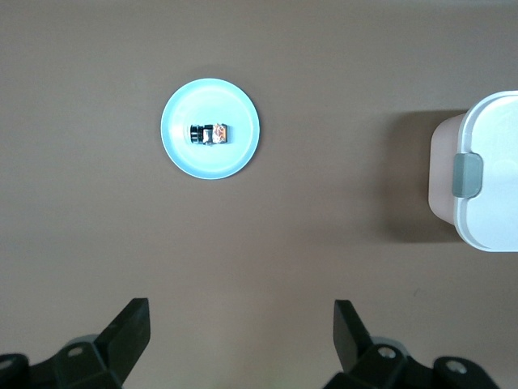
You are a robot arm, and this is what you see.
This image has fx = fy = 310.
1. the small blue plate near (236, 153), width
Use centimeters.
About 18.9 cm.
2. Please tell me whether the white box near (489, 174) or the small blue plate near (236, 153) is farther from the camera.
The small blue plate.
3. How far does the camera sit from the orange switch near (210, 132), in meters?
About 0.582 m.
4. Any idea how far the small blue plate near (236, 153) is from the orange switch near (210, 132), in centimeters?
About 6.3 cm.
